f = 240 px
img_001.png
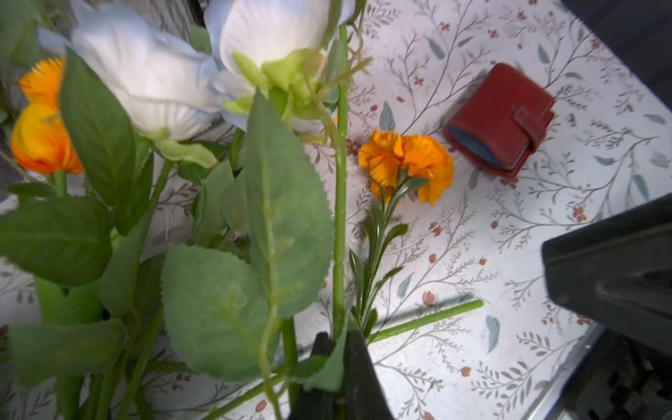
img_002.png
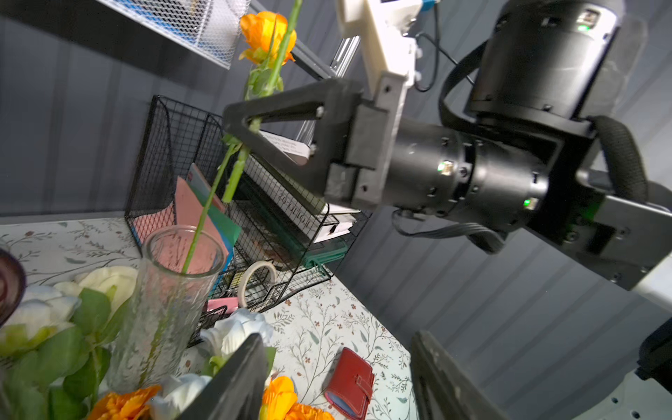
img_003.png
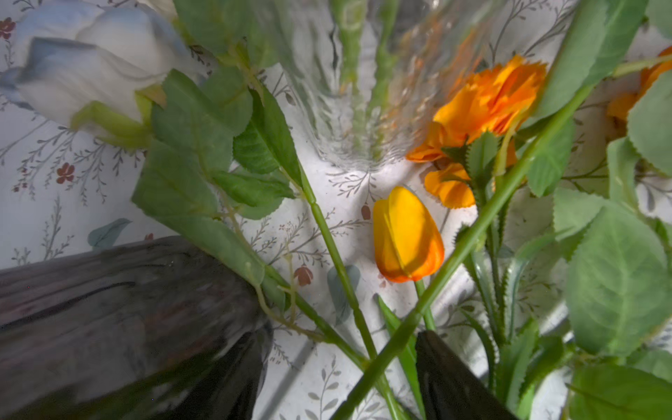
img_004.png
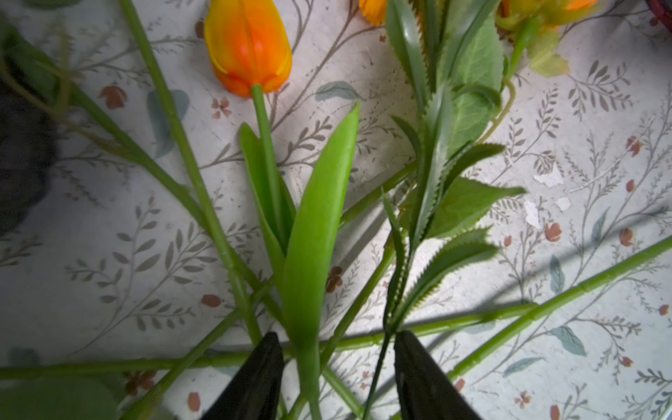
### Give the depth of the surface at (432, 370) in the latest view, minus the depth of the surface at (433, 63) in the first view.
-7 inches

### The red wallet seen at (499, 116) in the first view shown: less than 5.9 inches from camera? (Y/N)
N

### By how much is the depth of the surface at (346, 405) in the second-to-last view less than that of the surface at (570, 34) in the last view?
2 inches

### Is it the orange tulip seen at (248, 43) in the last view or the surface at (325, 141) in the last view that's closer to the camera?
The orange tulip seen at (248, 43) in the last view

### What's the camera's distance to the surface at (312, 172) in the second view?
About 5 inches

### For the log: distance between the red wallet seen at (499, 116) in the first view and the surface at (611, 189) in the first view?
About 6 inches

